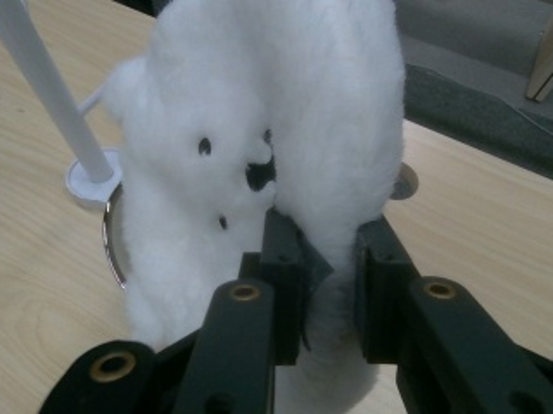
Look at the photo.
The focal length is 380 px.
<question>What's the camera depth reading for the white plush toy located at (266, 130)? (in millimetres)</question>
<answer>94 millimetres</answer>
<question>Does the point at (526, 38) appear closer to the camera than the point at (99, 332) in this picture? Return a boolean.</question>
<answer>false</answer>
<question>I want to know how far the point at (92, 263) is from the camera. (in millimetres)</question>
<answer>297 millimetres</answer>
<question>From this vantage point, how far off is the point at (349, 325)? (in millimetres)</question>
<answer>89 millimetres</answer>
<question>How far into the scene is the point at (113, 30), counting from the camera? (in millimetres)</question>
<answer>468 millimetres</answer>
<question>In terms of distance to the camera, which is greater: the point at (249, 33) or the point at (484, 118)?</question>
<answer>the point at (484, 118)</answer>
